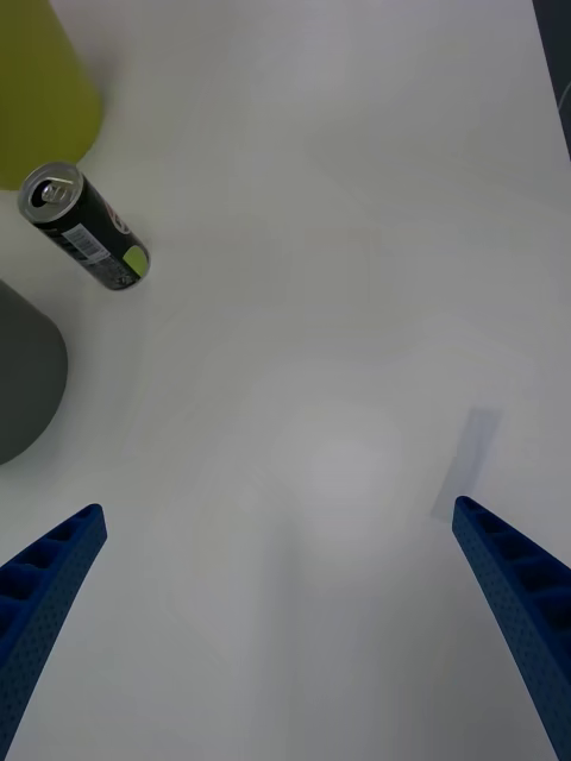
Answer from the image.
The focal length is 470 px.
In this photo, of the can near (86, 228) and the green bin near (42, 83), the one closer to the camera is the can.
